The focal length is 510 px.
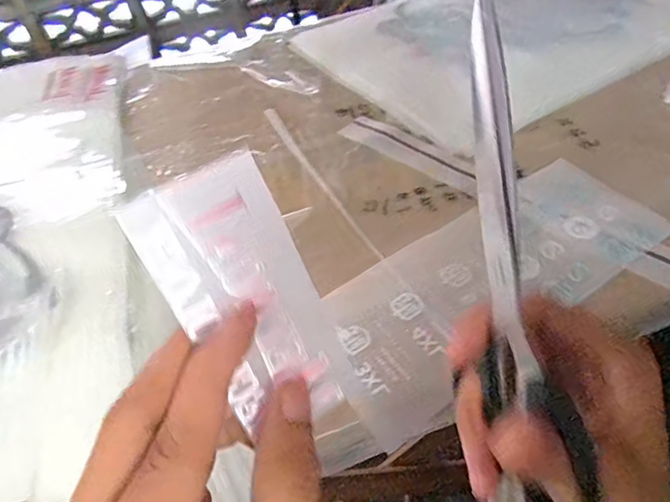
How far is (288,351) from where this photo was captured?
0.17m

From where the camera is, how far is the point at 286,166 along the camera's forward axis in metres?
0.48

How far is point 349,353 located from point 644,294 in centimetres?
20.8

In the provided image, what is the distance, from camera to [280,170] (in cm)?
47.6

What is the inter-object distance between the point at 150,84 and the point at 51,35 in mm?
1757

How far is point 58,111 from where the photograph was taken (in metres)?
0.57

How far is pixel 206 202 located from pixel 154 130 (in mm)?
424

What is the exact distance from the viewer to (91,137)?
534 mm

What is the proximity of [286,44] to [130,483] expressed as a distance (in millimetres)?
600

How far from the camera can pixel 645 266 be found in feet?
1.16

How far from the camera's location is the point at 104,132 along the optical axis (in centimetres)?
53.8

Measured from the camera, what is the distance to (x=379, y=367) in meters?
0.33

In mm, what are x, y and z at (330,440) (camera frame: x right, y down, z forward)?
(-2, 114, 305)

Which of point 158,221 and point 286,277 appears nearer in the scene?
point 158,221

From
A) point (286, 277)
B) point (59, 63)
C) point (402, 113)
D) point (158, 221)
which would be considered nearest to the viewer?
point (158, 221)

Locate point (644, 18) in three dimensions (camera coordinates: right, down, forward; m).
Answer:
(0.373, -0.280, 0.594)

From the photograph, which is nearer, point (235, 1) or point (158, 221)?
point (158, 221)

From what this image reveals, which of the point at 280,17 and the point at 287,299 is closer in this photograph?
the point at 287,299

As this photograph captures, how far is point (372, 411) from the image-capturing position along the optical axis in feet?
1.01

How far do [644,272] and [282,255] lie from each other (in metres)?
0.30

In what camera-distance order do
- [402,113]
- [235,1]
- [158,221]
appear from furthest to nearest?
[235,1] → [402,113] → [158,221]

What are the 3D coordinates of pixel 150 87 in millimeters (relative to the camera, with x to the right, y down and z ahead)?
(-213, -190, 595)

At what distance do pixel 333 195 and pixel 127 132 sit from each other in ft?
0.81
